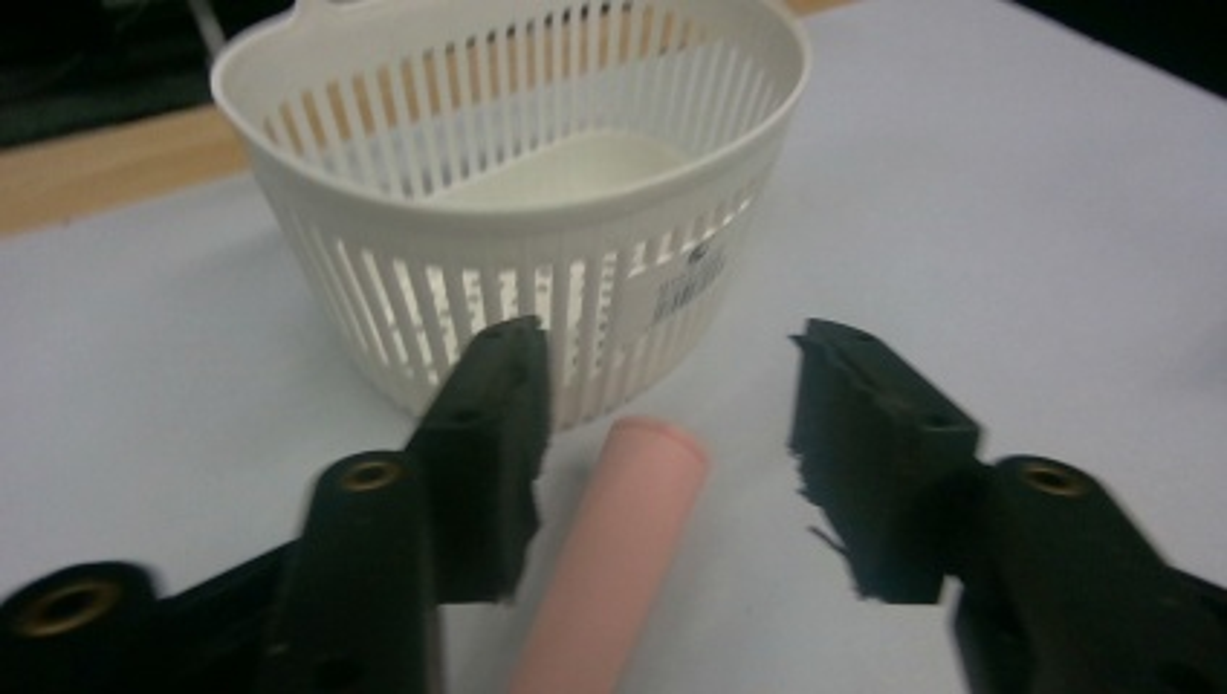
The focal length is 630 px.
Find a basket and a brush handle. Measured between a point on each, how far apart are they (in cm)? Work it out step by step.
Basket: pixel (513, 151), depth ≈ 25.1 cm
Brush handle: pixel (640, 495), depth ≈ 16.1 cm
Difference across the image ≈ 12.5 cm
Depth difference = 25.1 - 16.1 = 9.0 cm
Straight-line distance = √(difference across the image² + depth difference²) = √(12.5² + 9.0²) = 15.4 cm
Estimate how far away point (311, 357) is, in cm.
22.3
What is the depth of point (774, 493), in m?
0.20
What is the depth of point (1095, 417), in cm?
23.0
